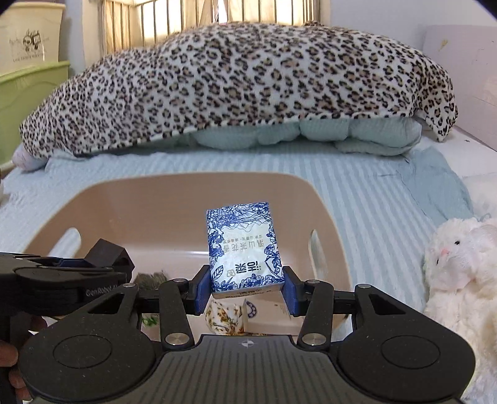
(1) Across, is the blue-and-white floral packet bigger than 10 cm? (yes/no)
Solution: no
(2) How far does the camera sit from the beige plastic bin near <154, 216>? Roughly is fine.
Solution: 29 cm
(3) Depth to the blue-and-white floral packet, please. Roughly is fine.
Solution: 13 cm
